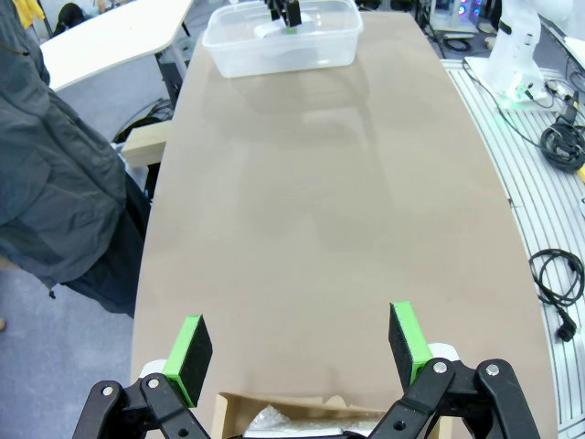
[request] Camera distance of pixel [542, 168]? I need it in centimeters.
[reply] 64.7 centimeters, roughly.
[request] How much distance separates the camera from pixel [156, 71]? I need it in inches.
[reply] Around 92.4 inches.
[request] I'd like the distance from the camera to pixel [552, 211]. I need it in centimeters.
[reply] Around 59.2 centimeters.
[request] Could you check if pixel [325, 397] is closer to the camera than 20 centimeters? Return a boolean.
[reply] false
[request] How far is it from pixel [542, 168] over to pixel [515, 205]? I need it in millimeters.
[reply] The distance is about 165 millimeters.
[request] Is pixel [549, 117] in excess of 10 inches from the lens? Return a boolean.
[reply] true
